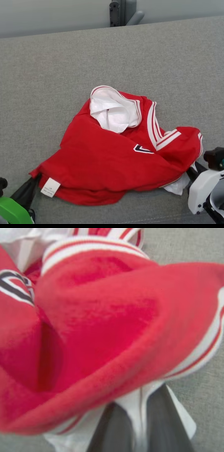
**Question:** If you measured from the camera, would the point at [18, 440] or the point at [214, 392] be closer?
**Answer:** The point at [214, 392], it seems.

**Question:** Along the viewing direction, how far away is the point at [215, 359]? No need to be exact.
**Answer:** That's 10 centimetres.

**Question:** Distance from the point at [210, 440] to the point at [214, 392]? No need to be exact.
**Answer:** Just about 3 centimetres.

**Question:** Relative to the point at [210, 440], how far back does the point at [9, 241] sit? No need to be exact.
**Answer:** Around 5 centimetres, I think.

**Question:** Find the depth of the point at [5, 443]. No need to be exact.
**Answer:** It's 12 centimetres away.

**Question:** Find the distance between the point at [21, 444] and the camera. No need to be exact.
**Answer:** It's roughly 12 centimetres from the lens.

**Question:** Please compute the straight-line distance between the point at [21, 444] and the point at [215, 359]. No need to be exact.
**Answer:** Somewhere around 15 centimetres.

